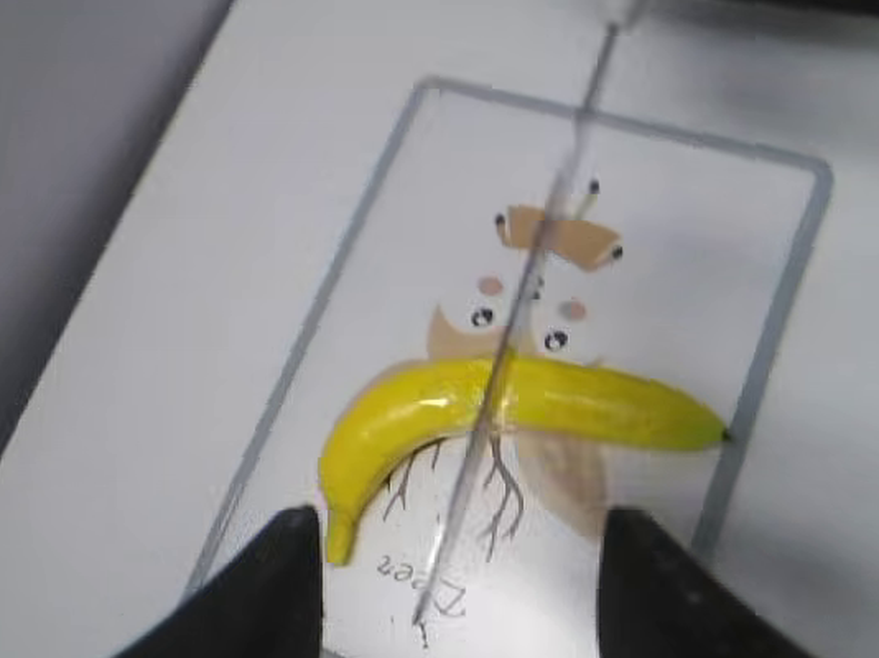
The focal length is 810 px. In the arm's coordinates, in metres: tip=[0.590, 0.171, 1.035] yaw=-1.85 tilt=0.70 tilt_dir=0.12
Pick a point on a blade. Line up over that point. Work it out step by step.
Blade: at (511, 346)
Where the gripper would land: (632, 583)
Error right in the image ≈ -0.051 m
Error up in the image ≈ 0.111 m
Image right, in the arm's axes = (cos(yaw), sin(yaw)) = (cos(-1.85), sin(-1.85)) = (-0.276, -0.961)
Image up, in the arm's axes = (-sin(yaw), cos(yaw)) = (0.961, -0.276)
Move = error right × image right + error up × image up = -0.051 × (-0.276, -0.961) + 0.111 × (0.961, -0.276) = (0.121, 0.018) m
New position = tip + move = (0.590, 0.171) + (0.121, 0.018) = (0.711, 0.189) m
Distance to move = √(0.121² + 0.018²) = 0.122 m
Lined up before moving (within 0.02 m)? 0.122 ≥ 0.02, so no
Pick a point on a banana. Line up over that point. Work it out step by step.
Banana: at (423, 403)
Where the gripper would land: (632, 583)
Error right in the image ≈ -0.085 m
Error up in the image ≈ 0.079 m
Image right, in the arm's axes = (cos(yaw), sin(yaw)) = (cos(-1.85), sin(-1.85)) = (-0.276, -0.961)
Image up, in the arm's axes = (-sin(yaw), cos(yaw)) = (0.961, -0.276)
Move = error right × image right + error up × image up = -0.085 × (-0.276, -0.961) + 0.079 × (0.961, -0.276) = (0.099, 0.060) m
New position = tip + move = (0.590, 0.171) + (0.099, 0.060) = (0.689, 0.231) m
Distance to move = √(0.099² + 0.060²) = 0.116 m
Lined up before moving (within 0.02 m)? 0.116 ≥ 0.02, so no
